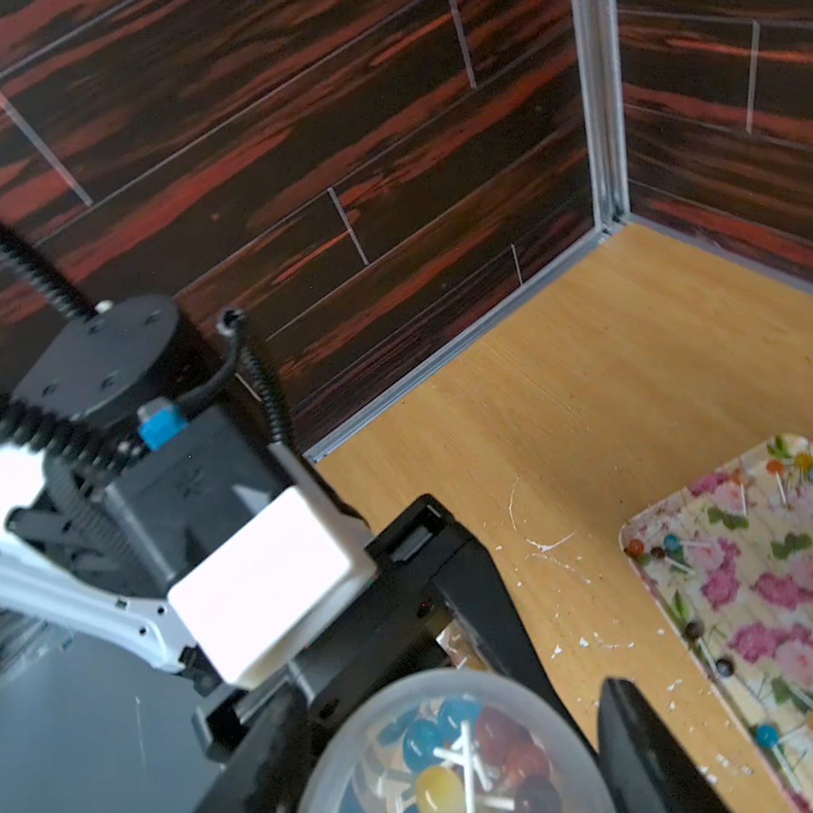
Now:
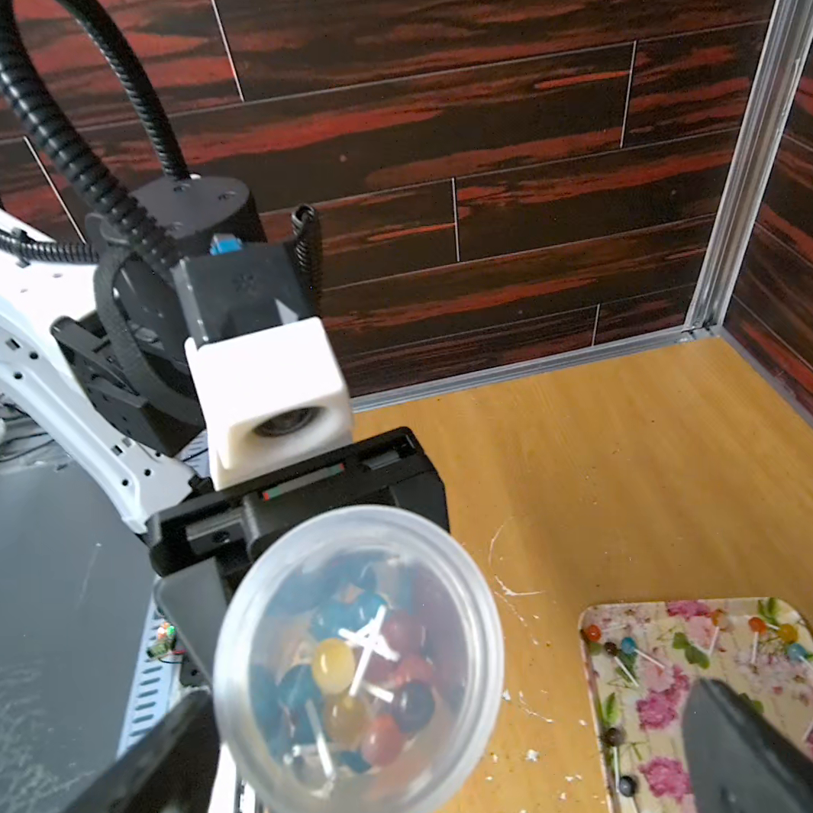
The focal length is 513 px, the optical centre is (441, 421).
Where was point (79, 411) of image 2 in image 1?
[66, 586]
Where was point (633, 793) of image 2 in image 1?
[732, 671]
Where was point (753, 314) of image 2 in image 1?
[654, 189]
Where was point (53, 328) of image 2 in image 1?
[8, 526]
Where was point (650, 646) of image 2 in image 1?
[690, 533]
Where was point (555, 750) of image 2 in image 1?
[647, 669]
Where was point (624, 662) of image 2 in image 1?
[675, 558]
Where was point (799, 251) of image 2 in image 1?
[672, 112]
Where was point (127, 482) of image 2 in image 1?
[144, 629]
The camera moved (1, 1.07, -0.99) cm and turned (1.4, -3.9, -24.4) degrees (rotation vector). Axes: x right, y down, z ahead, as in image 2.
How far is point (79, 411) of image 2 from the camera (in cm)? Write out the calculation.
Match in image 1: (66, 586)
Lens distortion: small, but non-square pixels can throw off triangulation
Depth by eye ~ 40.5 cm
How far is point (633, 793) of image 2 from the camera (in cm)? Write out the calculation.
Match in image 1: (732, 671)
Lens distortion: small, but non-square pixels can throw off triangulation
Depth by eye ~ 41.4 cm
